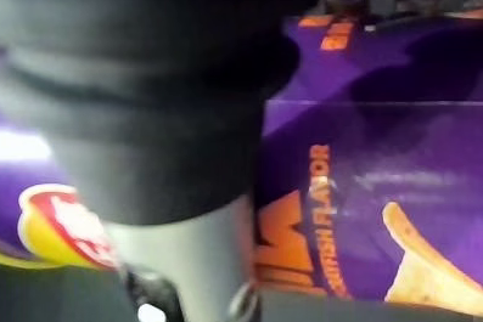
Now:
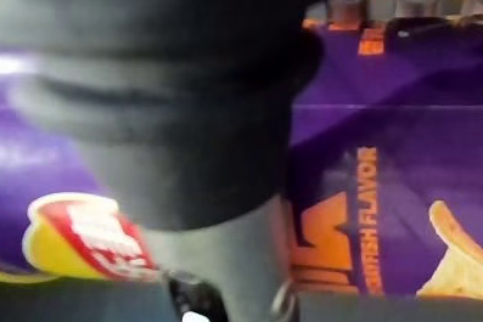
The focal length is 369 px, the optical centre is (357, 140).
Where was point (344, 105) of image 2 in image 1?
moved
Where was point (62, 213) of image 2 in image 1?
moved
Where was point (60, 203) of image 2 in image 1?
moved
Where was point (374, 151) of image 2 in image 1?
moved
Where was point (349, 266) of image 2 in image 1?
moved
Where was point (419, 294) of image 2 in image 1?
moved
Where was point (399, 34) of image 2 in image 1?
on the gripper
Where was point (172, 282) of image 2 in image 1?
on the gripper
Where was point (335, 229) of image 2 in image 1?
moved
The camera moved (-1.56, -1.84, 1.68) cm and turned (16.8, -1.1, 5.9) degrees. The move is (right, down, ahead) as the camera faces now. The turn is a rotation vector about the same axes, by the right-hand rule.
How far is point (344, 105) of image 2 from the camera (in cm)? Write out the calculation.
Same point in image 1: it moved, so can't triangulate
Depth by eye ≈ 8.2 cm
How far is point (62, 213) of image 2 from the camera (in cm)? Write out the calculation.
Same point in image 1: it moved, so can't triangulate
Depth by eye ≈ 9.1 cm
